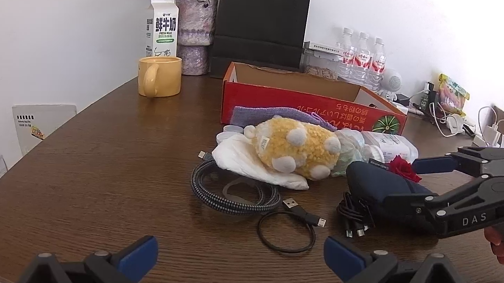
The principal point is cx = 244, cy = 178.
1. Determine the vector, in millimetres, from the camera's origin to the yellow mug, with components along x right, y down, z forward.
(-165, -201, 477)
2. Give the yellow plush toy's coordinates in the camera frame, in millimetres, with axes x right, y down, z forward.
(47, -27, 248)
